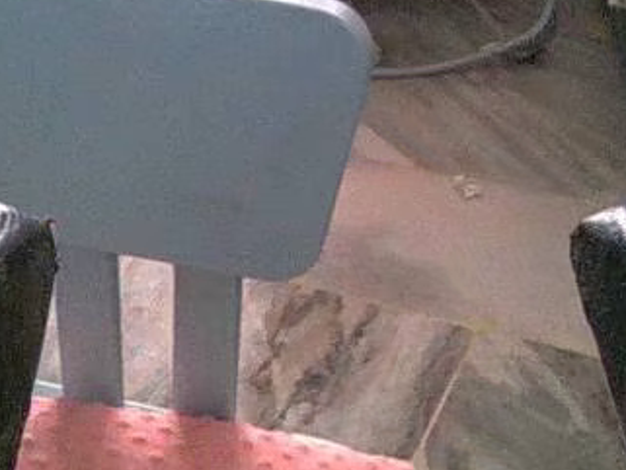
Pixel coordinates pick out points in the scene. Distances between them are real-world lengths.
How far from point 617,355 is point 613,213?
0.66 inches

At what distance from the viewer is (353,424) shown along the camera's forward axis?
914mm

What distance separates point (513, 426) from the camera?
3.033 feet

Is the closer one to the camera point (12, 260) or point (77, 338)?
point (12, 260)

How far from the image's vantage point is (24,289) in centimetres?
8.8

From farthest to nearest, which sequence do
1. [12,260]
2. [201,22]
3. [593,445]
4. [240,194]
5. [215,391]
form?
[593,445], [215,391], [240,194], [201,22], [12,260]

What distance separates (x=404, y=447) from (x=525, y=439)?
136mm

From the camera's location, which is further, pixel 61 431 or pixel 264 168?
pixel 61 431

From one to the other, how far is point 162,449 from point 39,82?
0.233 meters

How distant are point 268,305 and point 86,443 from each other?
1.743 ft

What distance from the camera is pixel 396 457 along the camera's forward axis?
0.892 m

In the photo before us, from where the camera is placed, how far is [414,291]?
1040mm

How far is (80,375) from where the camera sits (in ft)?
1.808

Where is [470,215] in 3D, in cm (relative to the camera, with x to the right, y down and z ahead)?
(21.9, -2.8, 113.7)

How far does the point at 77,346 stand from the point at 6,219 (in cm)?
47.4

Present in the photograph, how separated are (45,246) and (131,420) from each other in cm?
44.2

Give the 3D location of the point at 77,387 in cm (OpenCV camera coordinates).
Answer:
(-16.7, 10.7, 55.6)

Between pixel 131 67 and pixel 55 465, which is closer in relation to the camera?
pixel 131 67

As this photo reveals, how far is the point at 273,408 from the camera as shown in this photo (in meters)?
0.920

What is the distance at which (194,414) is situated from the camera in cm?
54.3

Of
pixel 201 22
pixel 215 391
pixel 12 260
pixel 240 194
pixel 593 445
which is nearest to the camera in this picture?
pixel 12 260

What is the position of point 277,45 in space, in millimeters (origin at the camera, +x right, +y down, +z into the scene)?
(-18, -95, 395)

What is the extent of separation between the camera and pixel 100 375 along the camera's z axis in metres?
0.549
